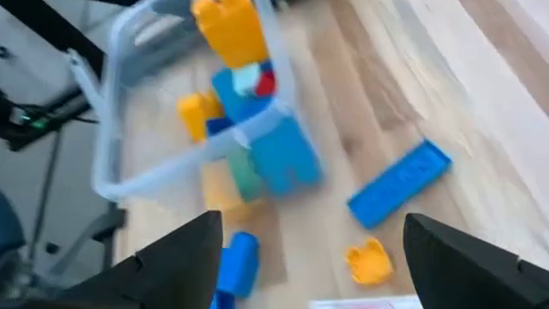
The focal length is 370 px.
Q1. For this image, determine the depth of the point at (445, 99).
[A] 0.20 meters [B] 0.36 meters
A1. B

Q2. Between the point at (434, 215) and the point at (445, 99), what's the distance?
[A] 0.12 meters [B] 0.07 meters
A2. A

Q3. Measure how much further back the point at (69, 151) is relative to the point at (460, 283).
[A] 1.05 meters [B] 0.52 meters [C] 0.25 meters [D] 2.15 meters
A3. D

Q4. At what distance from the camera does the point at (214, 201) appear?
[A] 0.70 meters [B] 0.39 meters [C] 1.27 meters
A4. B

Q5. Compute the depth of the point at (416, 167) in camera coordinates.
[A] 0.33 meters [B] 0.17 meters [C] 0.09 meters [D] 0.64 meters
A5. A

